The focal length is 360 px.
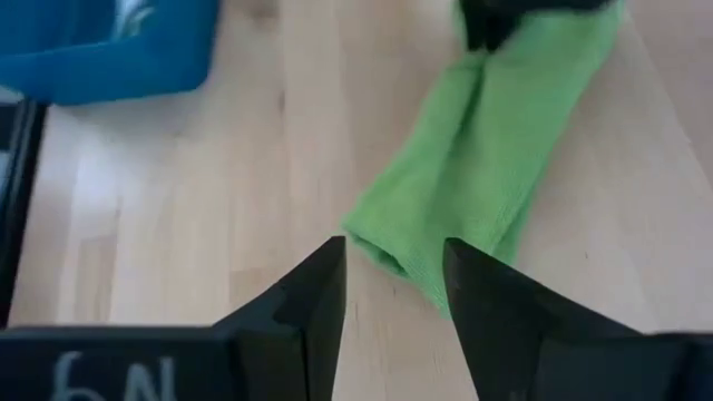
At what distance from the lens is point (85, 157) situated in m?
0.29

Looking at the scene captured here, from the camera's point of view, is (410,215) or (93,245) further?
(93,245)

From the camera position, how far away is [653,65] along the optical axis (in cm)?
20.9

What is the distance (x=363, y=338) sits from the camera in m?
0.20

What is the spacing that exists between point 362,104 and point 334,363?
0.19 m

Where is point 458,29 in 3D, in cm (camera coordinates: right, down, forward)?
(6.9, -11.6, 24.4)

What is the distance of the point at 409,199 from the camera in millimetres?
210

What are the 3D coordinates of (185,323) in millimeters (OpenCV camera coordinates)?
(-109, 79, 231)

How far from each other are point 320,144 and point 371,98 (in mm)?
46

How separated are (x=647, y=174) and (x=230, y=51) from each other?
11.51 inches

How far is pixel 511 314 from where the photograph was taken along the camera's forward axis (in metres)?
0.07

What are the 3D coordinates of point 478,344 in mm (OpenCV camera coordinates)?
(27, 32, 81)

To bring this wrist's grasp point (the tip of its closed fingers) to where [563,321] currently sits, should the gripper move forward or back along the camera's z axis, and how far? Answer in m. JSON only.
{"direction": "back", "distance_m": 0.050}

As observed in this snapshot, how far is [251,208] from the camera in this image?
243 mm

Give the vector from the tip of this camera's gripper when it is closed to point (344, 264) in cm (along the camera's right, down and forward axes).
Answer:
(-1.4, -0.1, -0.8)

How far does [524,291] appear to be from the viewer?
71 mm

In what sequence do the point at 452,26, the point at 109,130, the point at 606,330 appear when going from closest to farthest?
the point at 606,330 → the point at 452,26 → the point at 109,130

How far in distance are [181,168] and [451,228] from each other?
0.643 feet

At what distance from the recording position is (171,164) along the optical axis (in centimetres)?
26.8

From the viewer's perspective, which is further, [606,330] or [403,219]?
[403,219]

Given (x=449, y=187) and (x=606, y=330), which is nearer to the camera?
(x=606, y=330)

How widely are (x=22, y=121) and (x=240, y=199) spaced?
23.2cm

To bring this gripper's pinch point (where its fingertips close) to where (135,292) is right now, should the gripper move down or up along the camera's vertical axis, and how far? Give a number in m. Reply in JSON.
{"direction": "down", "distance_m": 0.044}

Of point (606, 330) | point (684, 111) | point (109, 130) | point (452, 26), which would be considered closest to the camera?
point (606, 330)

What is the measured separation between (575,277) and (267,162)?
19.7 centimetres

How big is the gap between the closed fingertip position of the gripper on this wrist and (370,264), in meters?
0.11

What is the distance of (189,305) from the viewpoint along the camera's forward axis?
0.765 feet
